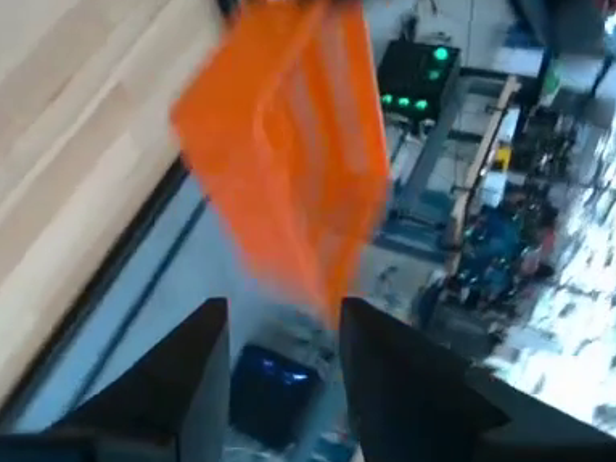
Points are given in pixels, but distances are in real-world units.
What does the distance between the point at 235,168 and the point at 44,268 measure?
0.379 meters

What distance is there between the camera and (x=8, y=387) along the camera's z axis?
20.43 inches

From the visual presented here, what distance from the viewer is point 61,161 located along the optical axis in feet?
1.617

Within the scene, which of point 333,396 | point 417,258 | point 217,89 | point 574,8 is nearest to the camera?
point 217,89

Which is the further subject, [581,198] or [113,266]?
[581,198]

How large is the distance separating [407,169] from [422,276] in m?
0.822

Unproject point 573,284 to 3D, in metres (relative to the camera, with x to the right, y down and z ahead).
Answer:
(1.879, 0.381, 4.040)

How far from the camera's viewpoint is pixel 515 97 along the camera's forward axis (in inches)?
146.26

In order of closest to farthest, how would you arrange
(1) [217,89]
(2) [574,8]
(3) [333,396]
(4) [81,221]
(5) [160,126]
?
(1) [217,89], (2) [574,8], (4) [81,221], (5) [160,126], (3) [333,396]

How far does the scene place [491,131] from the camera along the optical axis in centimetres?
345.0

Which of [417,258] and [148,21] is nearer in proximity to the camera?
[148,21]

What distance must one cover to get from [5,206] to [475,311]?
13.266 feet

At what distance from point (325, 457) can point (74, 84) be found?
2.550 meters

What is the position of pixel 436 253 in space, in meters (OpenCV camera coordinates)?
(0.811, 0.145, 3.516)

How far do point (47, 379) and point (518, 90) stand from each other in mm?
3826

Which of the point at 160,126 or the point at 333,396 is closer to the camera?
the point at 160,126

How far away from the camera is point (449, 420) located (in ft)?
0.210

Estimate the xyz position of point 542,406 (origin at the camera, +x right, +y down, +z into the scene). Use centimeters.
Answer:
(2.8, 2.1, 6.7)

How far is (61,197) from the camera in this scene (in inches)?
19.98

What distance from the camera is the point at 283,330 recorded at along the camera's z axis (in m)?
3.101

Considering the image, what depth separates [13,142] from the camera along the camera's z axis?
1.431 ft

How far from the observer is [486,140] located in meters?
3.429

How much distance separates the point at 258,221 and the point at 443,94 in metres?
3.467
